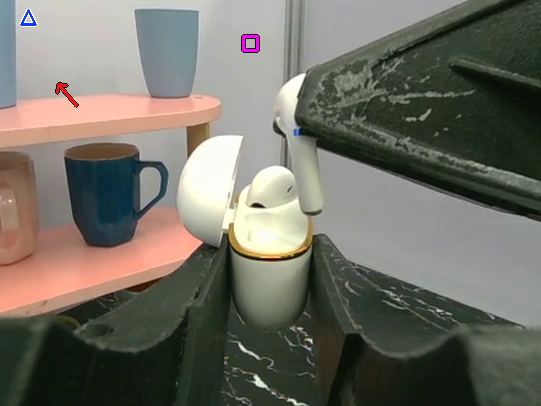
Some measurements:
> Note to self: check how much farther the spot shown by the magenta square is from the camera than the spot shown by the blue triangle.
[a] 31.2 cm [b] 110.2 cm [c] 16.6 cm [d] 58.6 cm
[a] 31.2 cm
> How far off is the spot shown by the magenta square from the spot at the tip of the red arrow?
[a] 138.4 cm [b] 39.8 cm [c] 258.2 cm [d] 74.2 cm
[b] 39.8 cm
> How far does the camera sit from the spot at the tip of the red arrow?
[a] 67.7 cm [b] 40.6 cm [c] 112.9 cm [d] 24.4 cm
[a] 67.7 cm
